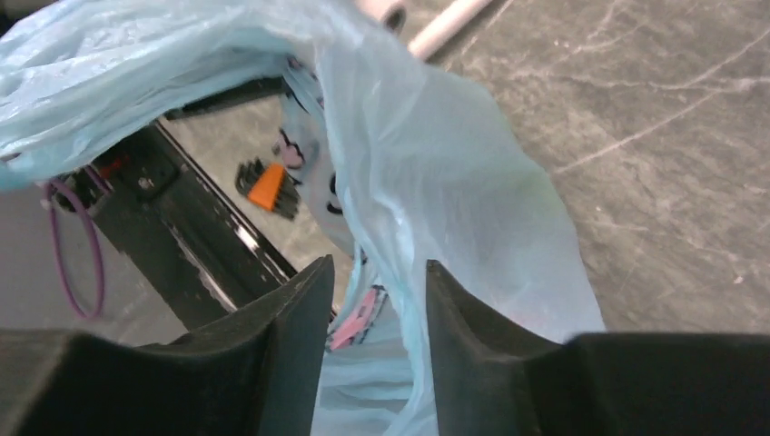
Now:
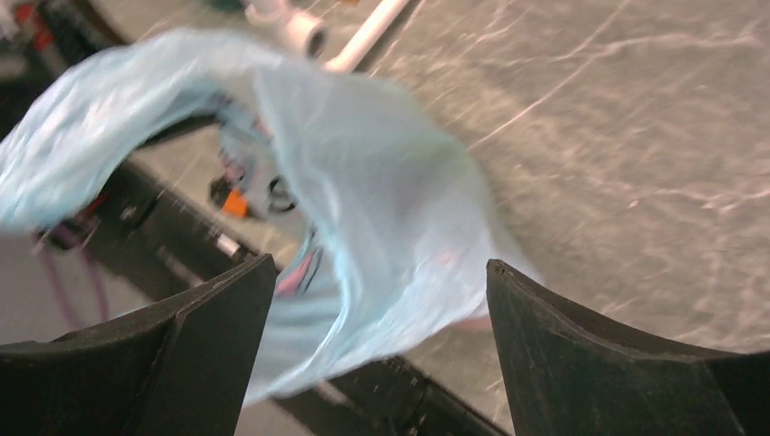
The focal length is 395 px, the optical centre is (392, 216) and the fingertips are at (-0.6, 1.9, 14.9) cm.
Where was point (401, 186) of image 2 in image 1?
[483, 223]
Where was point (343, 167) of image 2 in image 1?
[419, 191]
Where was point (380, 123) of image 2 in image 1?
[469, 140]
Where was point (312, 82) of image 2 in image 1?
[401, 74]
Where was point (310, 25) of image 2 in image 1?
[390, 2]
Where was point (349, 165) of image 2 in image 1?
[425, 189]
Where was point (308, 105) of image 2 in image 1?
[390, 104]
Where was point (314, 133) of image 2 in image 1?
[391, 144]
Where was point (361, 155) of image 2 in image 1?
[441, 178]
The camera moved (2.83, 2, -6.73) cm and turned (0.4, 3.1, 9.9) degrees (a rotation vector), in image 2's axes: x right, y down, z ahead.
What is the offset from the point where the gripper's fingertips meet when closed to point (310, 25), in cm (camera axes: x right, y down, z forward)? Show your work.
Match in image 1: (390, 2)
Lens distortion: small
With the camera's turn undone = (390, 2) rotated by (-0.4, -3.1, -9.9) degrees = (332, 10)
Shift in x = 332 - 310 = 22 px
Pixels from centre = 332 - 392 = -60 px
Depth = (focal length · move right - pixels from centre · move ahead) / shift = (395 · 2.83 - (-60) · (-6.73)) / 22 = (1117.85 - 403.8) / 22 = 714.05 / 22 = 32.5 cm
Right of the camera = (x - centre x) · depth / focal length = (310 - 392) · 32.5 / 395 = -6.7 cm
Down from the camera = (y - centre y) · depth / focal length = (25 - 216) · 32.5 / 395 = -15.7 cm
Offset = (right, down, depth) - fingertips = (-6.7, -15.7, 32.5) - (-0.6, 1.9, 14.9) = (-6.1, -17.6, 17.6) cm
Would closing now pinch that exact spot? no
